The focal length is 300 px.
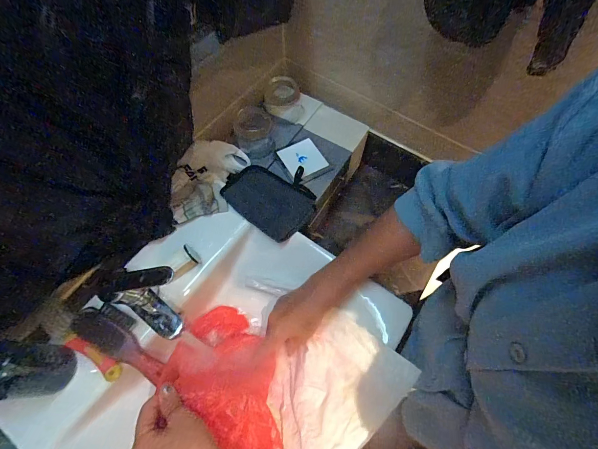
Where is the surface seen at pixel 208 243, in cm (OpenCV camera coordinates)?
(-14.6, 2.9, 49.7)

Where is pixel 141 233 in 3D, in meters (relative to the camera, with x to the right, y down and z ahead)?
(-0.244, 0.014, 0.478)

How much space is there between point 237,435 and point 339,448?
4.86 inches

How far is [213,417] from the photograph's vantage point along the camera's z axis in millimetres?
364

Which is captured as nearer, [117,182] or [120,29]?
[120,29]

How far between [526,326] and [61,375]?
0.510 metres

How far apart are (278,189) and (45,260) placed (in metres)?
0.339

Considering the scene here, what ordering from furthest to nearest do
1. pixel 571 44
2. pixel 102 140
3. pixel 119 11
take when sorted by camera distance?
1. pixel 102 140
2. pixel 119 11
3. pixel 571 44

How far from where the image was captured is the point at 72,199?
1.409 feet

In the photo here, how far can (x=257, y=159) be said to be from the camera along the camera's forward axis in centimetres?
54.8

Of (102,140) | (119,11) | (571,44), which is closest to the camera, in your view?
(571,44)

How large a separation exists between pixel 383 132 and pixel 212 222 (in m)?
0.378

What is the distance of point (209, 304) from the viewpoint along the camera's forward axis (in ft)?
1.646

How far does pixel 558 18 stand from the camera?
28.1 centimetres

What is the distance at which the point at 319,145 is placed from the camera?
0.569m

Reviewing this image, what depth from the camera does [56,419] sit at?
386 mm

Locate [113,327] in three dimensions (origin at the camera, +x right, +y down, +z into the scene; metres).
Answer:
(-0.251, 0.139, 0.420)

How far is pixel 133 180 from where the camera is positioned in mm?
468

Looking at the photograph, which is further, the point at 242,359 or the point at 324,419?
the point at 242,359

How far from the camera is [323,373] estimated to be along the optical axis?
43.7 cm

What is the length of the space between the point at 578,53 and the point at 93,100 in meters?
0.585

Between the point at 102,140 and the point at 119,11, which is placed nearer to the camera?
the point at 119,11

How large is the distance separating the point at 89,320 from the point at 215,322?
16.6 centimetres
